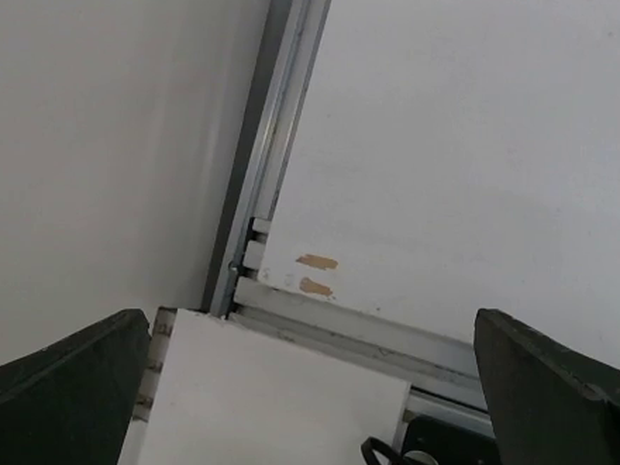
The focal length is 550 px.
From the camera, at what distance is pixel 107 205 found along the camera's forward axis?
1.245 feet

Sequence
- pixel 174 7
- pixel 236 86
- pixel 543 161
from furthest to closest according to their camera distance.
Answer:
pixel 236 86 > pixel 174 7 > pixel 543 161

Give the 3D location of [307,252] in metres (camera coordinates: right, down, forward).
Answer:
(-0.001, 0.015, 0.404)

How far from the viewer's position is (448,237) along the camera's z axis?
35.8cm

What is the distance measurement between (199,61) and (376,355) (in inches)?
10.39

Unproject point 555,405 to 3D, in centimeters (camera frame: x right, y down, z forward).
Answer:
(4.3, 3.0, 9.4)

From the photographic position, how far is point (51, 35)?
0.32 m

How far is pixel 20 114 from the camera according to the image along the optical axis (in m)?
0.31

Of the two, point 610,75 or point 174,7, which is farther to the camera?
point 174,7

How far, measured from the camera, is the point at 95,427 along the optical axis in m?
0.12

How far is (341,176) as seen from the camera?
0.40 meters

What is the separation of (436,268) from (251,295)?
0.15 metres

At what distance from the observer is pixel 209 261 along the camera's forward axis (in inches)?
19.51

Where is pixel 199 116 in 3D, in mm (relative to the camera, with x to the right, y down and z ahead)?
(-89, -93, 452)

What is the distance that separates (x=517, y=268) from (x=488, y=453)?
4.52 inches

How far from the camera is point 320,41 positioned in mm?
421

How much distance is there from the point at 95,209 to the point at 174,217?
0.277 ft

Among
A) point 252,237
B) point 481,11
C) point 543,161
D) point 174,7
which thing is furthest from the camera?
point 252,237

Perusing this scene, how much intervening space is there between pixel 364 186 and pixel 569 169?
13.4cm

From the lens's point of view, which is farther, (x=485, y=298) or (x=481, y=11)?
(x=481, y=11)

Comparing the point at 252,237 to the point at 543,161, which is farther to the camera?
the point at 252,237

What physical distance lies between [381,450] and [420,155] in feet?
0.64

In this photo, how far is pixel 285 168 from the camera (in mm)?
433
